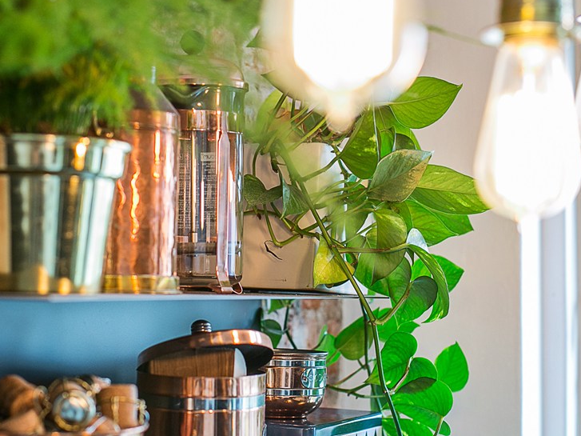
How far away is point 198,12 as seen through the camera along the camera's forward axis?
2.65 feet

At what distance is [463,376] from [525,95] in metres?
1.16

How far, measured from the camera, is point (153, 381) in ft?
3.62

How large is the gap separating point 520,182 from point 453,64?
1507 millimetres

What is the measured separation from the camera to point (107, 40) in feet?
2.31

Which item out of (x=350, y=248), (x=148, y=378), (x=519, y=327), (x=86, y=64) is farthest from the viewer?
(x=519, y=327)

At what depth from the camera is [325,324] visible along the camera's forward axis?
2.02 m

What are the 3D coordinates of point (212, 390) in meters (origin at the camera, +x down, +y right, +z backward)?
(0.19, -0.09, -1.08)

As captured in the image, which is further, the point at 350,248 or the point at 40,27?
the point at 350,248

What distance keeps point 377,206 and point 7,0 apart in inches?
33.4

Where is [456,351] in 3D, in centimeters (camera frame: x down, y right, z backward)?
(23, 28, -170)

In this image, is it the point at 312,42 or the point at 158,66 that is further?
the point at 158,66

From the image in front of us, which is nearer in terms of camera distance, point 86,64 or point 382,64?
point 382,64

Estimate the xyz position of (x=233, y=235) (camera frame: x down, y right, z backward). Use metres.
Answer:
(0.02, -0.07, -1.21)

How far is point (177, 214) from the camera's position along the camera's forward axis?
1.17 m

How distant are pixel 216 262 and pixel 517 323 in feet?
3.39

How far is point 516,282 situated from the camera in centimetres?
205

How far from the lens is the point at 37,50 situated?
25.3 inches

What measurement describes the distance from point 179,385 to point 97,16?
53 centimetres

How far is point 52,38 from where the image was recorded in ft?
2.16

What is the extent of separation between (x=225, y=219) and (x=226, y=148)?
3.4 inches

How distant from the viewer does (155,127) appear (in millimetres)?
948

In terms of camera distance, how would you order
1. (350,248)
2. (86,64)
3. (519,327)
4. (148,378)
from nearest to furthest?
(86,64) → (148,378) → (350,248) → (519,327)
